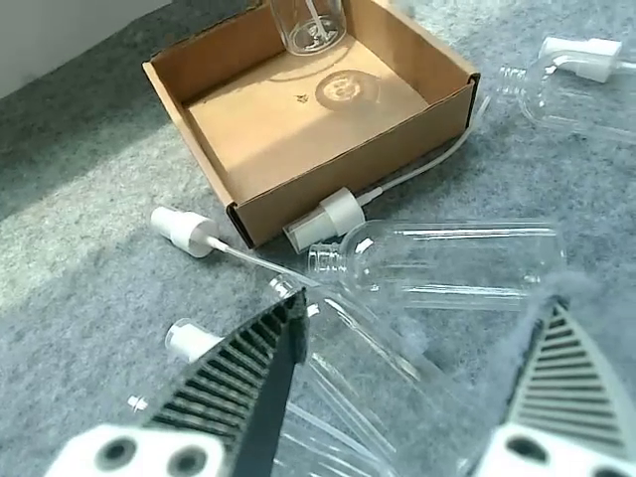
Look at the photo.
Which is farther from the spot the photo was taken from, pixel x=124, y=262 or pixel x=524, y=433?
pixel x=124, y=262
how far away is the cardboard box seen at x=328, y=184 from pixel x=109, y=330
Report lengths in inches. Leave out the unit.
5.6
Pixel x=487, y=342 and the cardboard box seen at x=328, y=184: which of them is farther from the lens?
cardboard box seen at x=328, y=184
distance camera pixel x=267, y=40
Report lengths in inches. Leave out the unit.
13.4
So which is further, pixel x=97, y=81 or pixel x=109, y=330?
pixel x=97, y=81
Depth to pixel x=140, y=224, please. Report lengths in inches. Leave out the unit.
11.1
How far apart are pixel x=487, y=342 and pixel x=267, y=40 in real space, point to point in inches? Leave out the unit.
10.4
